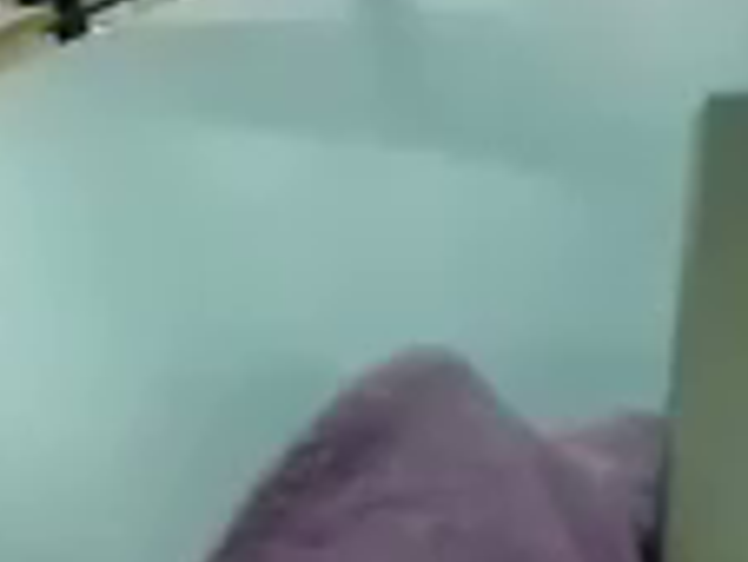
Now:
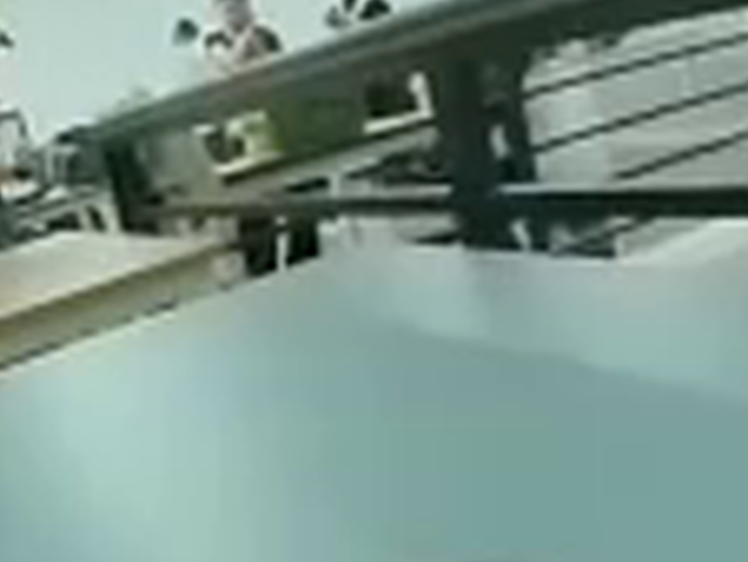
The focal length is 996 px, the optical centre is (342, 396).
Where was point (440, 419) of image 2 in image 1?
[498, 74]
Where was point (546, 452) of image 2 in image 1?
[663, 83]
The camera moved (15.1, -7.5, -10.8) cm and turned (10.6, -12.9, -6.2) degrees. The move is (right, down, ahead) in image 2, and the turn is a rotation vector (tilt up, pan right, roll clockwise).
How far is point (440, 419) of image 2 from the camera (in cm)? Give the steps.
Same point in image 1: (498, 74)
Lens distortion: too large to triangulate
Depth ≈ 60.9 cm
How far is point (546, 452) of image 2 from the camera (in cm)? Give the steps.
Same point in image 1: (663, 83)
Lens distortion: too large to triangulate
Depth ≈ 52.6 cm
